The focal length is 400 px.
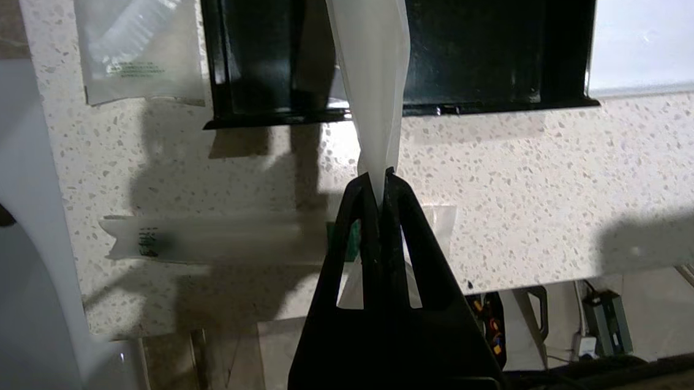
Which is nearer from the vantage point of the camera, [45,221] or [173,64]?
[173,64]

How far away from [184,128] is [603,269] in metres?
0.305

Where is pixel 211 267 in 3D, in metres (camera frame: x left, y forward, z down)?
(0.086, 0.249, 0.046)

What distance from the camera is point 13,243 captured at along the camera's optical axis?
2.743ft

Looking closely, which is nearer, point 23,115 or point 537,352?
point 23,115

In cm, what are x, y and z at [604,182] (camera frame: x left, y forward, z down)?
(-18.1, 28.0, -0.9)

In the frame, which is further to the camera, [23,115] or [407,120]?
[23,115]

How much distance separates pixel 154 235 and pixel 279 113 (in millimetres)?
102

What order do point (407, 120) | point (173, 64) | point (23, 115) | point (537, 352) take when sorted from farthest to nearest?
point (537, 352), point (23, 115), point (407, 120), point (173, 64)

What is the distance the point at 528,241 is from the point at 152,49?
0.265 metres

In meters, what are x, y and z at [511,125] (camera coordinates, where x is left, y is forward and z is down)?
(-0.108, 0.265, -0.046)

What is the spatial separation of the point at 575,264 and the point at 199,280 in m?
0.262

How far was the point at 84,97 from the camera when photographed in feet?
0.745

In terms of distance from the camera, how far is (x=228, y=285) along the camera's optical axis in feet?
0.831

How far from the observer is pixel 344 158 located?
25.2 cm

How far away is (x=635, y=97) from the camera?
0.901 feet

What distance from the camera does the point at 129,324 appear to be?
249 millimetres

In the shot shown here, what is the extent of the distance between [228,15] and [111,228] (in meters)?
0.139

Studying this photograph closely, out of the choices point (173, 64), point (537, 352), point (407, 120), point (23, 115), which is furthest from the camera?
point (537, 352)

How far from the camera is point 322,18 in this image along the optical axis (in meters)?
0.232

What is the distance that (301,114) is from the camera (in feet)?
0.755

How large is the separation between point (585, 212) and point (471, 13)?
15.8 cm

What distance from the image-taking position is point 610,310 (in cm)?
135.3
